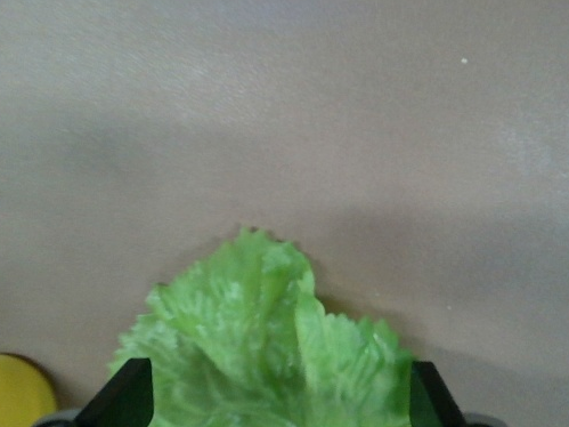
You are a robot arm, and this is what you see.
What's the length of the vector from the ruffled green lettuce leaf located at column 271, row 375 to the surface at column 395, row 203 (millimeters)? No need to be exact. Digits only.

74

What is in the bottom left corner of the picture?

It is a yellow object with a rounded edge, only partly in view.

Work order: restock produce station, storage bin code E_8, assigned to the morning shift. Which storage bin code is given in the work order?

The storage bin code is E_8.

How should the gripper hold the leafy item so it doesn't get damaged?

Close the jaws gently with light force, since the leaf is soft and can tear or bruise easily.

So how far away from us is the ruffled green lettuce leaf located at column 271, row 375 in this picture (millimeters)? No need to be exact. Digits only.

151

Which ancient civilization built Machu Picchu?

The Inca

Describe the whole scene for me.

A ruffled green leaf sits at the bottom of the view, between two dark gripper fingers. Part of a rounded yellow object shows at the lower left. The rest of the picture is a mostly bare, brownish-grey surface with soft shadows and a small white speck.

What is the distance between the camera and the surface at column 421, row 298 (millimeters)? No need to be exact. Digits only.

163

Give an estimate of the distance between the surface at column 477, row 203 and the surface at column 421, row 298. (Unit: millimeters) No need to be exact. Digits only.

41

